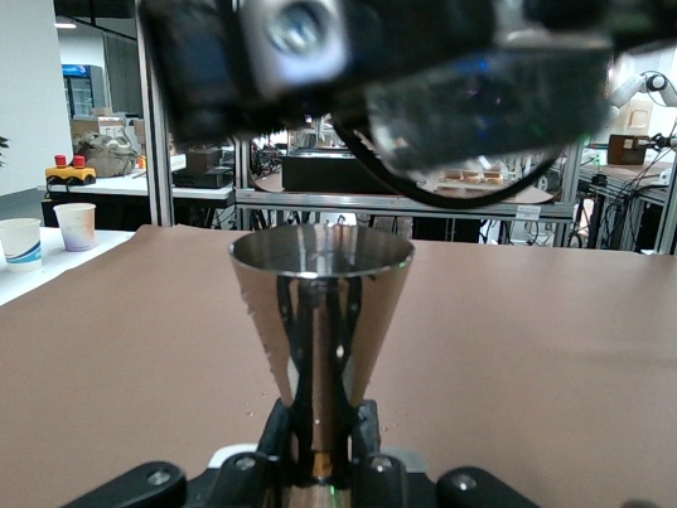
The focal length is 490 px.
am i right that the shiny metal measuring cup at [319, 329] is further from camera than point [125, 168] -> No.
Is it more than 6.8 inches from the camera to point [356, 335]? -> No.
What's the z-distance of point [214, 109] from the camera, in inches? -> Somewhere near 5.5 inches.
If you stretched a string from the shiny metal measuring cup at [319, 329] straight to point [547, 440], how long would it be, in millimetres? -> Straight line: 413 millimetres.
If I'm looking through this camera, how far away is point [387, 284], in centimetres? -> Estimated at 11.1 centimetres.
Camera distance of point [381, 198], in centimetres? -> Approximately 170.1 centimetres.
